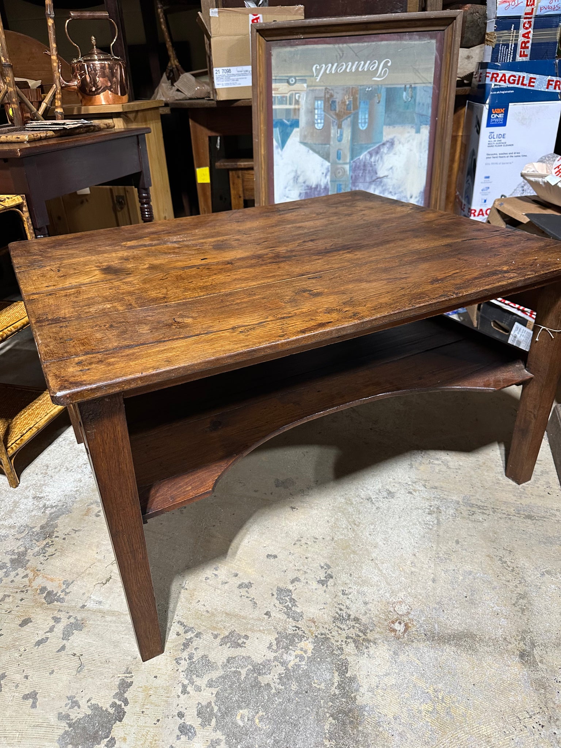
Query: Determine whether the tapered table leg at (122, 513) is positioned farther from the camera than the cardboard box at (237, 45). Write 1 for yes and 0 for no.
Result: 0
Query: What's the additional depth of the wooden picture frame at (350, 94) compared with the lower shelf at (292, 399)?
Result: 2.6 feet
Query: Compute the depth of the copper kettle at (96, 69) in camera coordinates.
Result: 8.0 feet
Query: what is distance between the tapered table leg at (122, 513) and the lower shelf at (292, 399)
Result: 1.5 feet
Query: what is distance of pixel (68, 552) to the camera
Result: 5.3 feet
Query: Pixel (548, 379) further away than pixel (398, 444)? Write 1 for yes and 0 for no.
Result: 0
